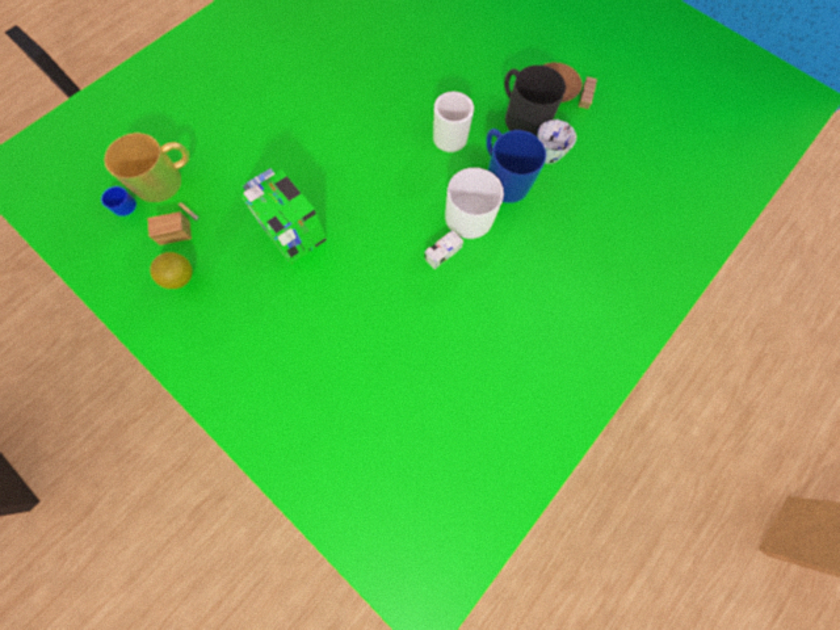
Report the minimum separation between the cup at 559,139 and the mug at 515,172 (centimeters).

2.9

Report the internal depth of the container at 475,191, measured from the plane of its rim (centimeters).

7.0

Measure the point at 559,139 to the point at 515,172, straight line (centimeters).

10.5

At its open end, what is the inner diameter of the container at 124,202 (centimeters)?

3.9

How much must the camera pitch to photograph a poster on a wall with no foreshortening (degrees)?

72

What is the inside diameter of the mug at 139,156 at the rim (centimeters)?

8.3

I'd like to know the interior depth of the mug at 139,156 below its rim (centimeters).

6.5

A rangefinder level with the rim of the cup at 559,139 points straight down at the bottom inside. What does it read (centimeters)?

4.1

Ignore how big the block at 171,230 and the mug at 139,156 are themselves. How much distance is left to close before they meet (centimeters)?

4.9

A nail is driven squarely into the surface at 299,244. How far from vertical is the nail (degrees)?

90

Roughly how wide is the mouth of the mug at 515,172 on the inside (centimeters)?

8.2

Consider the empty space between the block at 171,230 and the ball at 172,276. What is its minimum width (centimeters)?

3.8

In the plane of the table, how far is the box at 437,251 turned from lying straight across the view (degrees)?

40

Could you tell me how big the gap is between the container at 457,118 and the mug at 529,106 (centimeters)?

7.7

